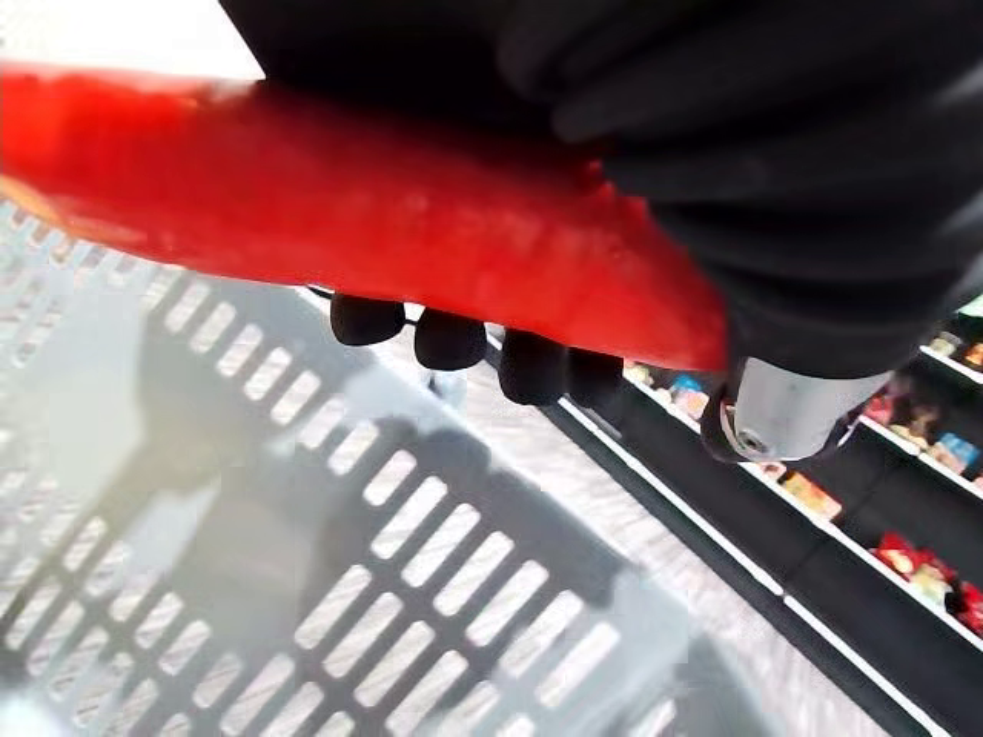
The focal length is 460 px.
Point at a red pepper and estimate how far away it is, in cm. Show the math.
Location: (264, 183)
Endpoints: (346, 293), (382, 115)
Span in pixels = √((382 - 346)² + (293 - 115)²) = 182 px
Real span ≈ 3.2 cm
Distance from the camera = focal length · real span / span in pixels = 460 · 3.2 / 182 = 8.1 cm
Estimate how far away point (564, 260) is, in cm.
8.2
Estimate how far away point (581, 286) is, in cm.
8.4
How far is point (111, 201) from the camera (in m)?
0.083
